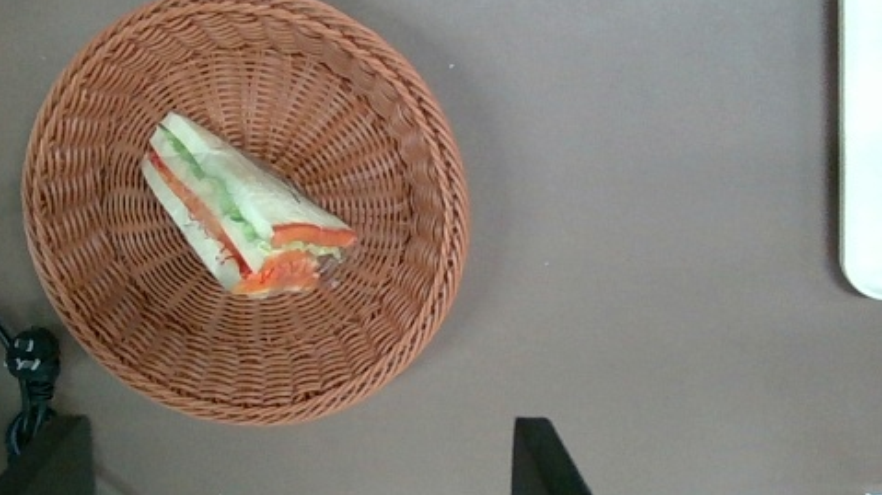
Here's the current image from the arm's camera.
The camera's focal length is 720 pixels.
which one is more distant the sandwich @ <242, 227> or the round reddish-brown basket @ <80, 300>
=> The round reddish-brown basket.
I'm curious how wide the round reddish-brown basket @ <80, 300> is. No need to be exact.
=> 292 millimetres.
